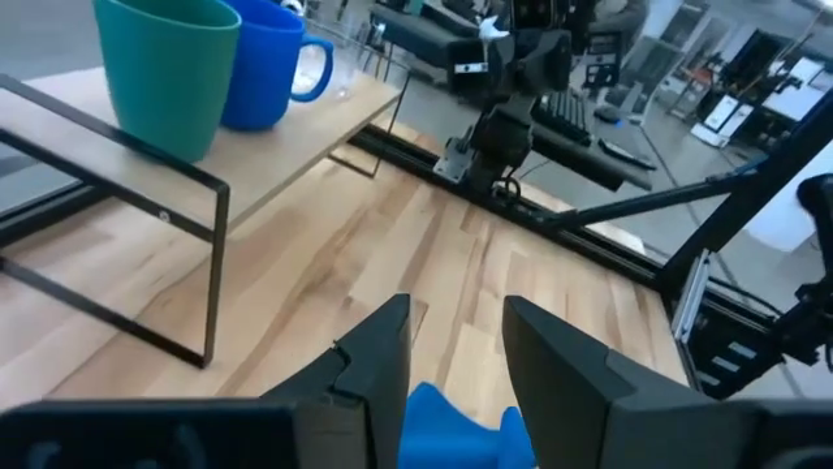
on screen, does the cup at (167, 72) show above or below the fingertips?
Above.
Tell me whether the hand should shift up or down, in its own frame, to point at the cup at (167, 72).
Up.
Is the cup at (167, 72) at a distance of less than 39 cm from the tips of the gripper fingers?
Yes.
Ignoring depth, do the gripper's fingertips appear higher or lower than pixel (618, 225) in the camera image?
Lower.
